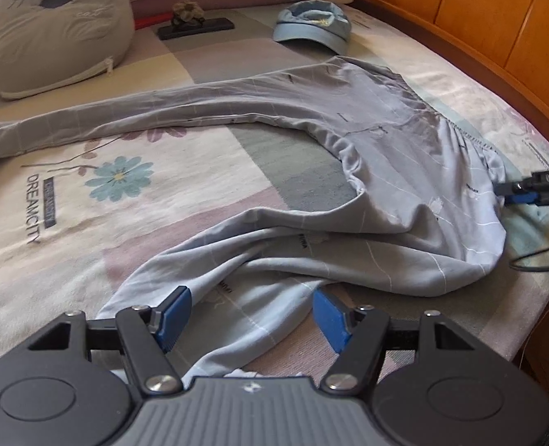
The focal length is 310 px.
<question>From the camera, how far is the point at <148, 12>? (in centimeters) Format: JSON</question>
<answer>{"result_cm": 55.9}</answer>
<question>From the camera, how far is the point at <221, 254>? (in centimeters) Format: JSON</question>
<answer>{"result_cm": 23.0}</answer>
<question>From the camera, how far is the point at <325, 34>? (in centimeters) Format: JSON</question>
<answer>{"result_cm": 52.2}</answer>
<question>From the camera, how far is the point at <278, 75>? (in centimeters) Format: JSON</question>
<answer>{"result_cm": 40.5}</answer>
